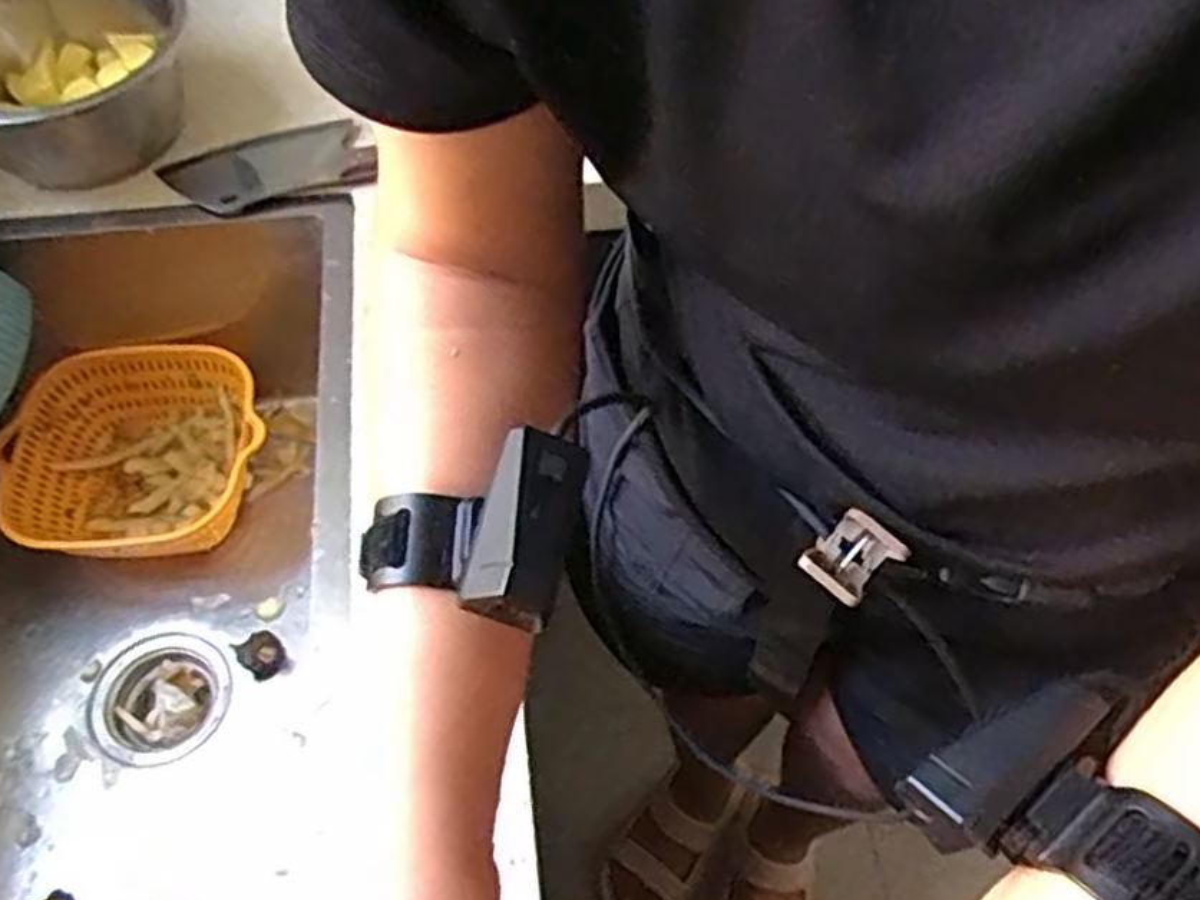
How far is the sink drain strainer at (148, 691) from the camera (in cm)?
77.8
